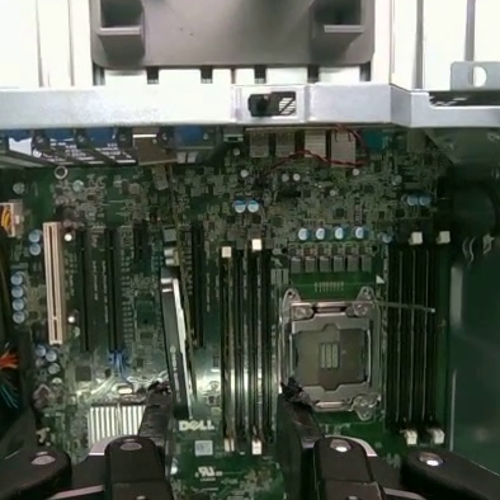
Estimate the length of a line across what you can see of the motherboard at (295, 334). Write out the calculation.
Physical size ≈ 30.2 cm
Opposite edges: (34, 343), (442, 329)
Size in pixels = √((442 - 34)² + (343 - 329)²) = 408 px
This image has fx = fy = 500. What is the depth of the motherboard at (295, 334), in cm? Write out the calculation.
Distance from the camera = focal length · physical size / size in pixels = 500 · 30.2 / 408 = 37.0 cm
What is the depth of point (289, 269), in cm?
36.4
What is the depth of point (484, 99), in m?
0.227
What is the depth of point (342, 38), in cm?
33.9
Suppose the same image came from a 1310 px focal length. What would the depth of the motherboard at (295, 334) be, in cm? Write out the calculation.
Distance from the camera = focal length · physical size / size in pixels = 1310 · 30.2 / 408 = 97.0 cm
